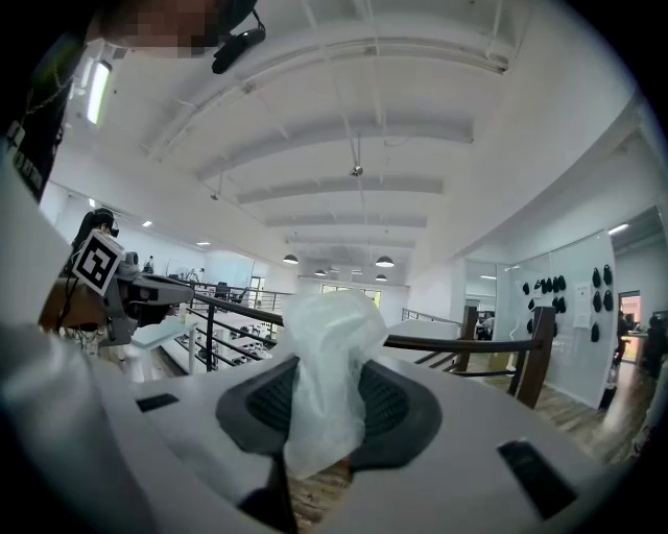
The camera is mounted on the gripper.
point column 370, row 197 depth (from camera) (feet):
12
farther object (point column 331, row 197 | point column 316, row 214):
point column 316, row 214
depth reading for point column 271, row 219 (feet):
17
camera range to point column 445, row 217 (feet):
9
